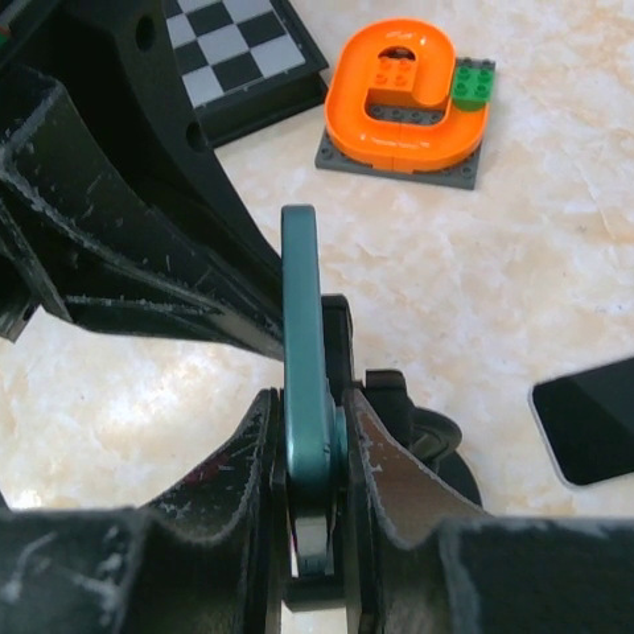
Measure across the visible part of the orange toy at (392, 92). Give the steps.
Actual size ≈ 12.8 cm
Opposite edges: (333, 77), (486, 118)
Size in the image = √((486 - 333)² + (118 - 77)²) = 158 px
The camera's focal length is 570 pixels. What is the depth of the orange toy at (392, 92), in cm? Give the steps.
Depth = focal length × actual size / size in the image = 570 × 12.8 / 158 = 46.2 cm
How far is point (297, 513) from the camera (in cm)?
10.4
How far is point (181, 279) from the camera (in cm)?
15.8
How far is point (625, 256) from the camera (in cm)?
41.2
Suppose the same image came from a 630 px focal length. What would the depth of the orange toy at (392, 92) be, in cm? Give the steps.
Depth = focal length × actual size / size in the image = 630 × 12.8 / 158 = 51.0 cm
